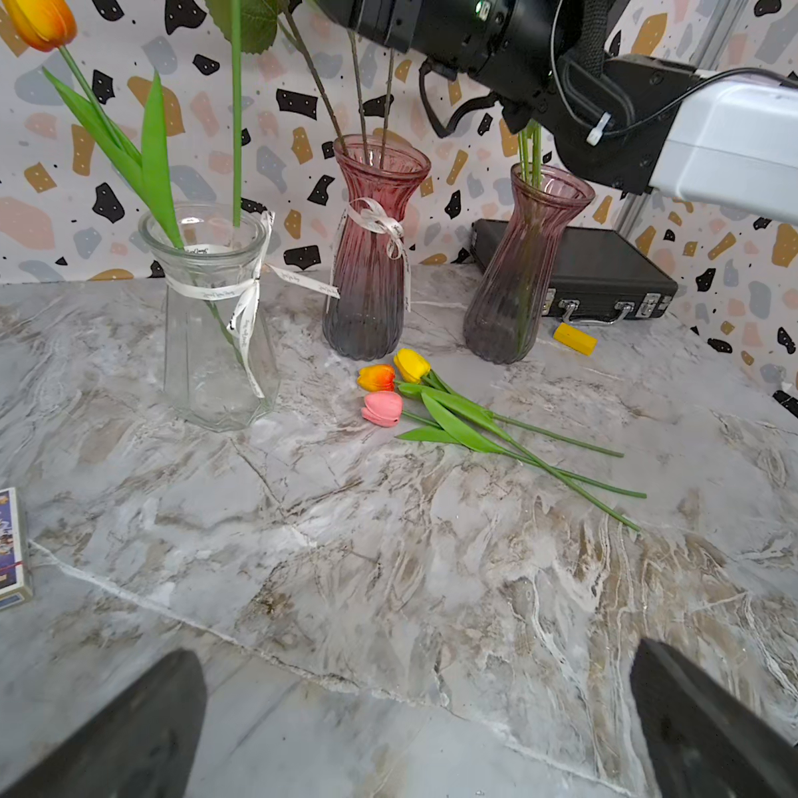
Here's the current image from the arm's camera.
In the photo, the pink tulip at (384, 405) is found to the left of the gripper.
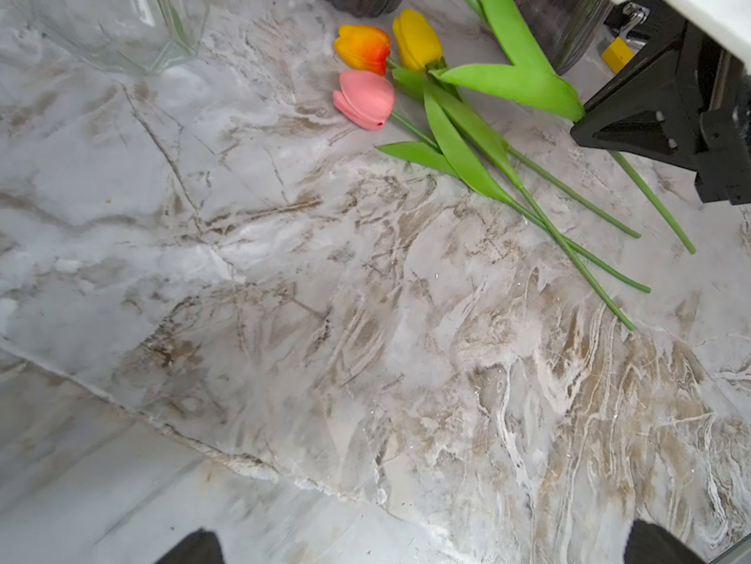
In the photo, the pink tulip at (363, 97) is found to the left of the gripper.
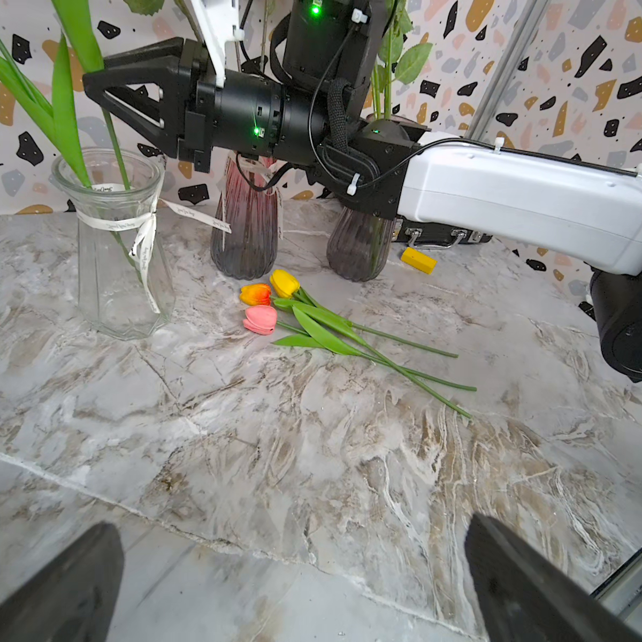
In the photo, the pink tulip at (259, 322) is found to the left of the gripper.
